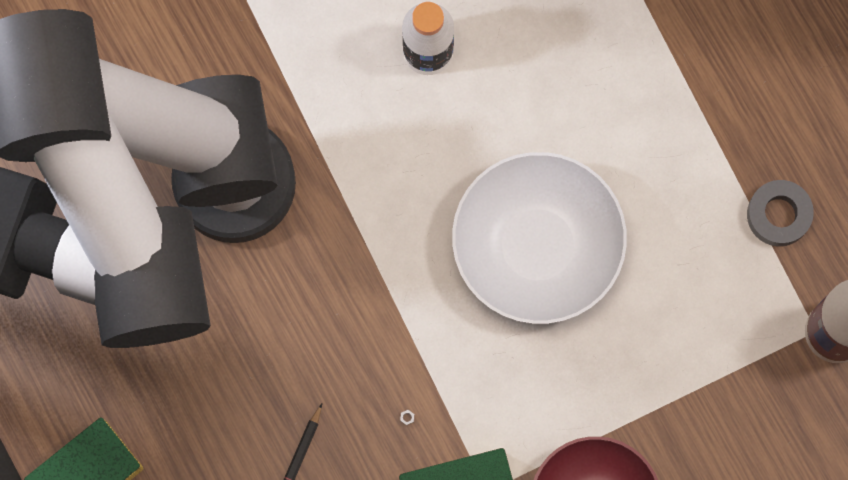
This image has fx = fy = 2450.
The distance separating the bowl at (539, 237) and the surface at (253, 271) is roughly 28 cm.
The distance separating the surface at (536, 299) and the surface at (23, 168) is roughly 52 cm.
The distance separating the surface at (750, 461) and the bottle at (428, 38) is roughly 51 cm.
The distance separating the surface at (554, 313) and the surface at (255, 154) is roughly 35 cm.
